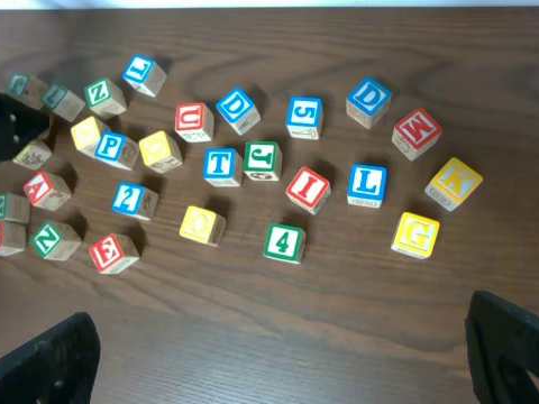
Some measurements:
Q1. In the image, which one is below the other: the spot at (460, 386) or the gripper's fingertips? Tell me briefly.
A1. The spot at (460, 386) appears below the gripper's fingertips in the image.

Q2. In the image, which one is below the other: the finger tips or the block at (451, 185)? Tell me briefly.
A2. In the image, the finger tips are below the block at (451, 185).

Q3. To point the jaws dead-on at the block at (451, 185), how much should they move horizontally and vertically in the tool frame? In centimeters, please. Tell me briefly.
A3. Shift 15 centimetres to the right and 4 centimetres down.

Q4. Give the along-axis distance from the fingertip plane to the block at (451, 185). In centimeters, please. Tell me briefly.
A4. 21 centimetres.

